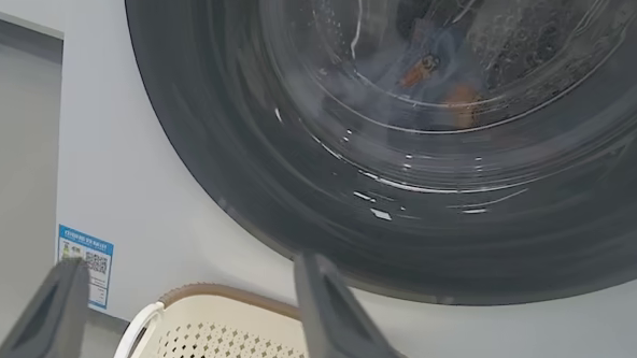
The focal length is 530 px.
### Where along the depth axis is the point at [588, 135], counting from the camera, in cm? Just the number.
41.8

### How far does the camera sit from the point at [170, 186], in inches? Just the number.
17.7

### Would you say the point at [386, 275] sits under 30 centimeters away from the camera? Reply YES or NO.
NO

